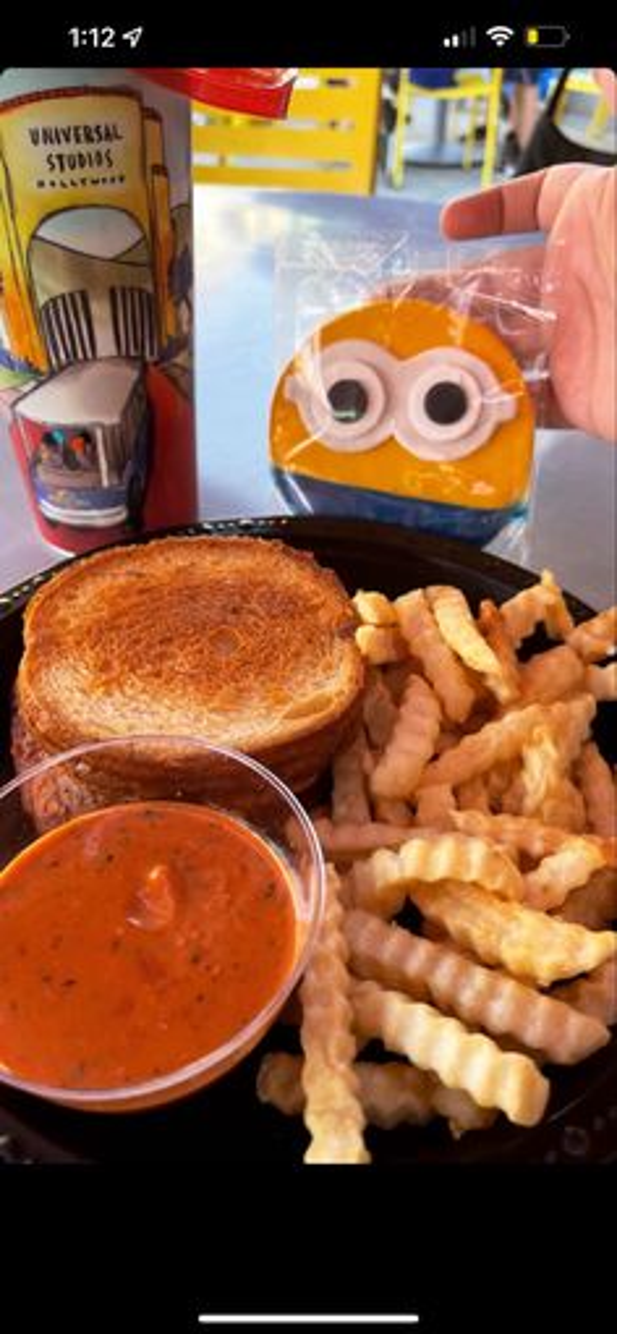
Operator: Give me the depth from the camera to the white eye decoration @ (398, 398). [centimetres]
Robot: 68.5cm or so.
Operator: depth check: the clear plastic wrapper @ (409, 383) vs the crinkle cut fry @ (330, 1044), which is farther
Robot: The clear plastic wrapper.
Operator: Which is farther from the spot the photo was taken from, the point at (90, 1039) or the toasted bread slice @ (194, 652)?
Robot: I think the toasted bread slice @ (194, 652).
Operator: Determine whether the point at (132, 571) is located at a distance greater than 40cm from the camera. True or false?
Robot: True
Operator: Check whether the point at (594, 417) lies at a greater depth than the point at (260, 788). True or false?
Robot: True
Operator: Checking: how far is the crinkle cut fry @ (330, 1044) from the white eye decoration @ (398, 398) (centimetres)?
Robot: Looks like 30.0cm.
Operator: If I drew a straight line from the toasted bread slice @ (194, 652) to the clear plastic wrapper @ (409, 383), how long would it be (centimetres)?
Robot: 16.1cm or so.
